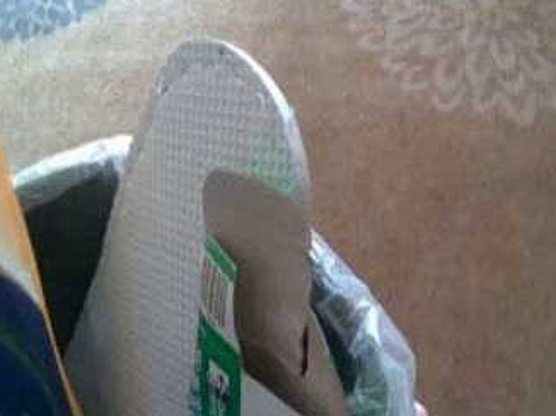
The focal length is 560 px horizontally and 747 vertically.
### Is distance camera to pixel (524,50) smaller than 0.4 m?
Options: No | Yes
No

### I want to know how far pixel (246,108) is from the camera.
Options: 0.05 m | 0.20 m | 0.40 m | 0.10 m
0.20 m

### Measure the straight-line distance from pixel (534,306) to pixel (14,120).
Options: 0.66 m | 0.40 m
0.66 m

### distance from pixel (268,365) to pixel (524,50)?
Options: 0.44 m | 0.71 m | 1.82 m | 1.13 m
0.71 m

